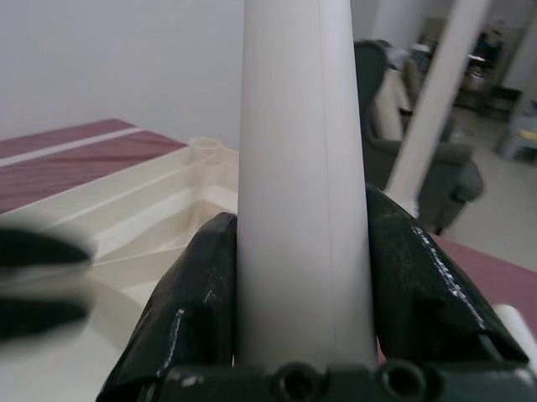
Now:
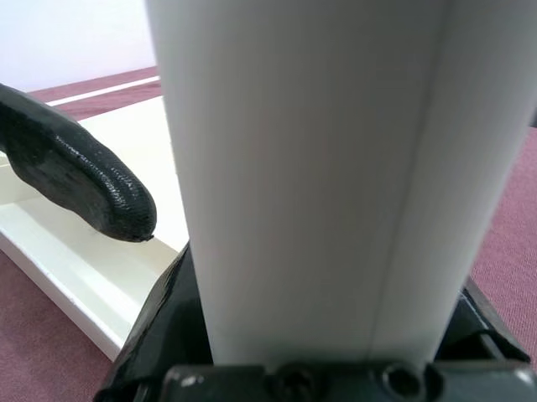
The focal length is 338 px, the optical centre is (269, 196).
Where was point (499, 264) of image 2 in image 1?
out of view
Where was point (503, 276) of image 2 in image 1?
out of view
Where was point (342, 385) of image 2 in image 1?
on the gripper
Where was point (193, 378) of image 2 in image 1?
on the gripper
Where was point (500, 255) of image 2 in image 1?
out of view
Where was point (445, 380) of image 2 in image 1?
on the gripper
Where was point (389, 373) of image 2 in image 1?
on the gripper
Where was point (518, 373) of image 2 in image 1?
on the gripper
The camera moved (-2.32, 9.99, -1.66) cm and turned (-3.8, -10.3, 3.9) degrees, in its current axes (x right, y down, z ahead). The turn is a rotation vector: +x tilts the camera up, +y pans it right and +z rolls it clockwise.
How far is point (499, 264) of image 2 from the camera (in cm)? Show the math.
In image 1: out of view, so can't triangulate
Depth ≈ 23.5 cm
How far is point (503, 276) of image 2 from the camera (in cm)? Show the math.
In image 1: out of view, so can't triangulate
Depth ≈ 22.3 cm
